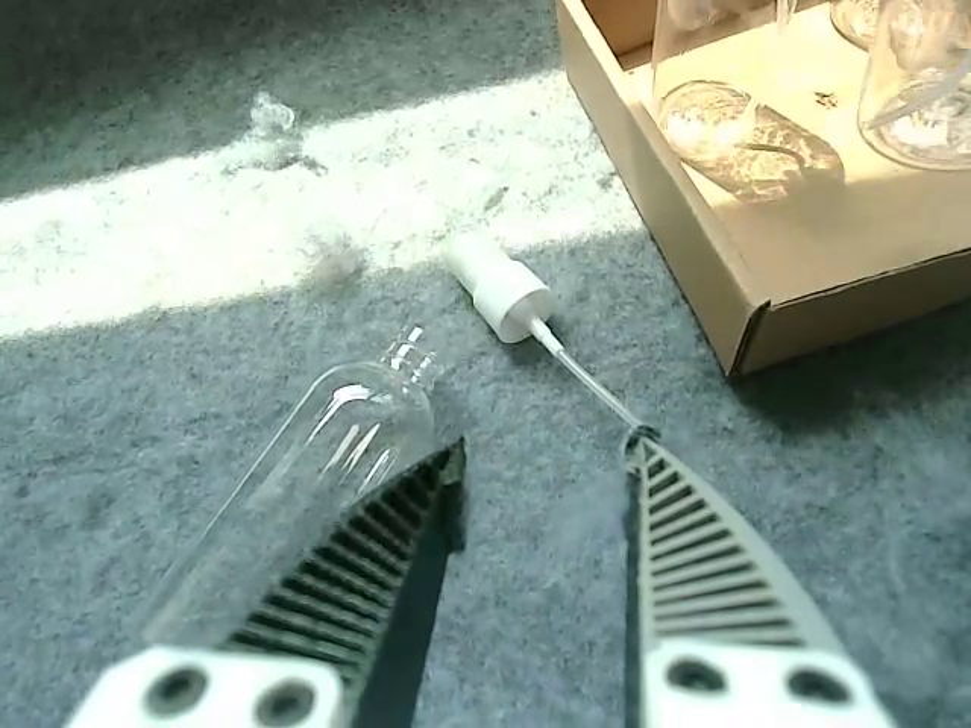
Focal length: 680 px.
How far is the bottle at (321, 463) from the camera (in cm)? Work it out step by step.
Actual size ≈ 11.9 cm
Edge pixels: (147, 622), (434, 361)
Size in pixels = √((434 - 147)² + (622 - 361)²) = 388 px
Depth = focal length × actual size / size in pixels = 680 × 11.9 / 388 = 20.9 cm
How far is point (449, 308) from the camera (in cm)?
24.1
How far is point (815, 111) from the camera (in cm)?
25.2
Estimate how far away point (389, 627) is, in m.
0.091
